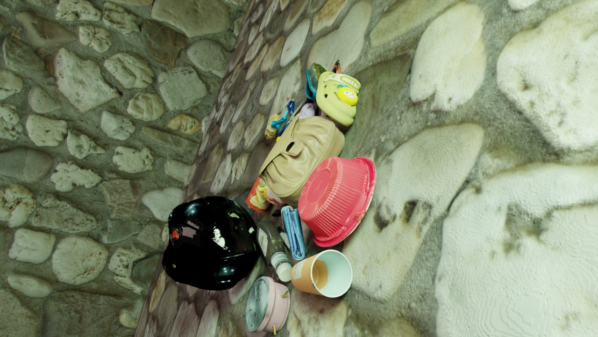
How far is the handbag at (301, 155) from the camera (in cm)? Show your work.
Opposite edges: (330, 119), (271, 191)
Physical size ≈ 20.3 cm
Size in the image = √((330 − 271)² + (191 − 119)²) = 93 px
Focal length ≈ 430 px
Depth = focal length × physical size / size in the image = 430 × 20.3 / 93 = 93.9 cm
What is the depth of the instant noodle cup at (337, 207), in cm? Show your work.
Opposite edges: (332, 156), (332, 246)
Physical size ≈ 17.0 cm
Size in the image = 246 − 156 = 90 px
Depth = focal length × physical size / size in the image = 430 × 17.0 / 90 = 81.2 cm
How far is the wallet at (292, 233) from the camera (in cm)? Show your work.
Opposite edges: (287, 205), (300, 260)
Physical size ≈ 11.4 cm
Size in the image = √((300 − 287)² + (260 − 205)²) = 57 px
Depth = focal length × physical size / size in the image = 430 × 11.4 / 57 = 86.0 cm
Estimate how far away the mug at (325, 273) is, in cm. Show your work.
Opposite edges: (290, 273), (352, 273)
Physical size ≈ 11.1 cm
Size in the image = 352 − 290 = 62 px
Depth = focal length × physical size / size in the image = 430 × 11.1 / 62 = 77.0 cm
